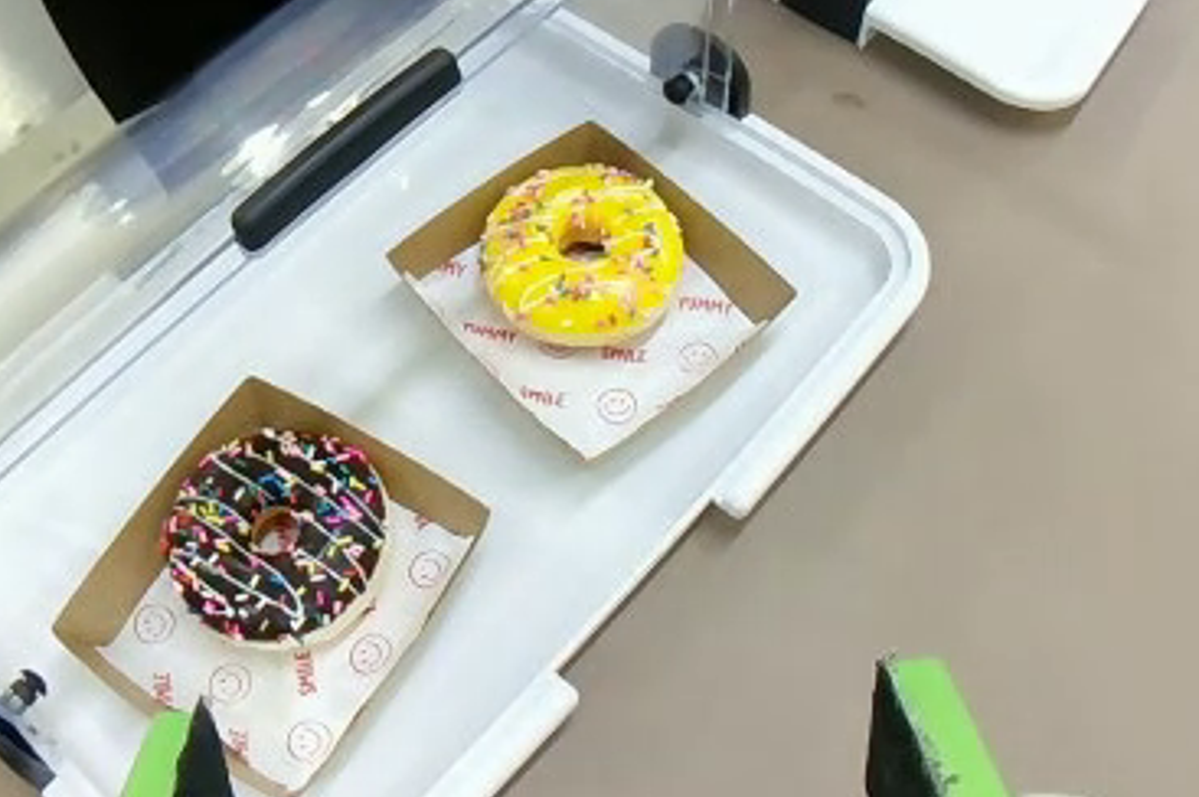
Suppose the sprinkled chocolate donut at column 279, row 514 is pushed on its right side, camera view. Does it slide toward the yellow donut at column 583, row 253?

no

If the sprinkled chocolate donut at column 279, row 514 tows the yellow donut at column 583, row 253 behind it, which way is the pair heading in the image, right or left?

left

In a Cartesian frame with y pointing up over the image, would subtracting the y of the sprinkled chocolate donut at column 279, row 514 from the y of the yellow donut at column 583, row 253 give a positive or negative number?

positive

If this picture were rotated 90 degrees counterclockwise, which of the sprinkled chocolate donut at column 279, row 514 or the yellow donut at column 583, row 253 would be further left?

the yellow donut

